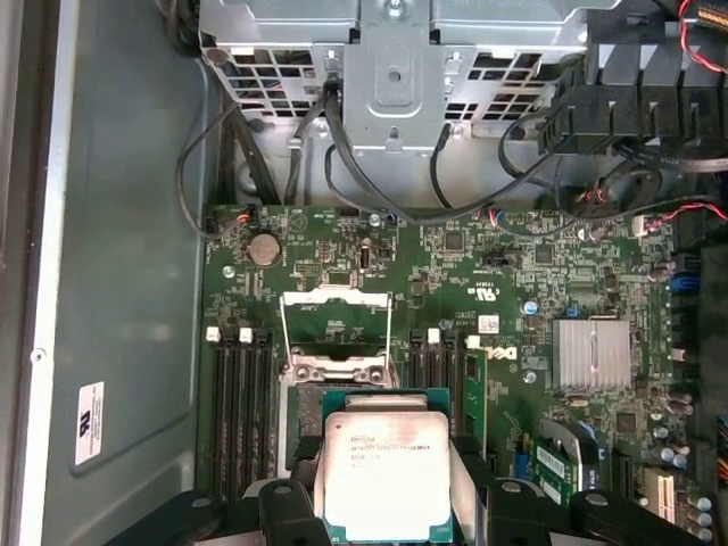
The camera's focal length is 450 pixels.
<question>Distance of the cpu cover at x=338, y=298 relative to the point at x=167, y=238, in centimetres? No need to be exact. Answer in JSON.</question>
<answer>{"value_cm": 11}</answer>
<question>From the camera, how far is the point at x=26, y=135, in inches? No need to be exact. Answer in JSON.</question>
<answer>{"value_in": 6}</answer>
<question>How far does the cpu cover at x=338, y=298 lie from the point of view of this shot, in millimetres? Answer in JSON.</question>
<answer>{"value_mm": 288}</answer>
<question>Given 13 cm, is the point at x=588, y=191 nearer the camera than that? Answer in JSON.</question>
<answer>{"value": false}</answer>
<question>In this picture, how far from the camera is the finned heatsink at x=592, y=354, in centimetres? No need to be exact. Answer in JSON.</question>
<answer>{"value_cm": 28}</answer>
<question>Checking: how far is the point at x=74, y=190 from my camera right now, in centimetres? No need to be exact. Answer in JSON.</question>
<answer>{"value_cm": 17}</answer>
